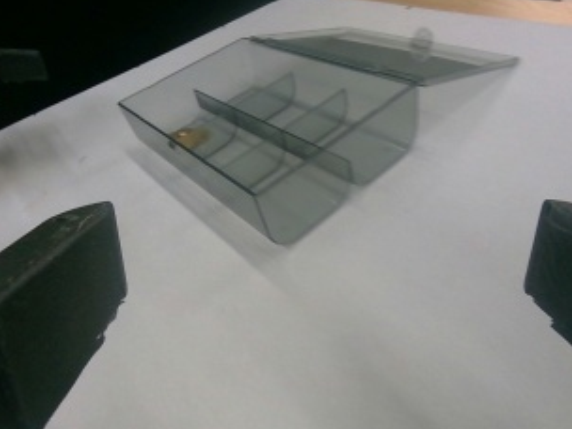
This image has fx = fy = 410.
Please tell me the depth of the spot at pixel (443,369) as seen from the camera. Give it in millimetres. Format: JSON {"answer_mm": 159}
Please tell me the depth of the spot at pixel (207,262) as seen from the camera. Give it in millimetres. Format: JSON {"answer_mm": 231}
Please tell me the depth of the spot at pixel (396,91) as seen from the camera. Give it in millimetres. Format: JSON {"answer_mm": 251}
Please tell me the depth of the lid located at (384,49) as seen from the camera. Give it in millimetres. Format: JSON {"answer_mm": 360}
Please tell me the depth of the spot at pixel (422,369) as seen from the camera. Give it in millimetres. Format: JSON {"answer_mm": 160}
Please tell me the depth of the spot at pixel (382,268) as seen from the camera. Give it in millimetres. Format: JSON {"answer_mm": 200}
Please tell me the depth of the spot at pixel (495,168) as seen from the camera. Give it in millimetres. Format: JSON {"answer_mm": 232}
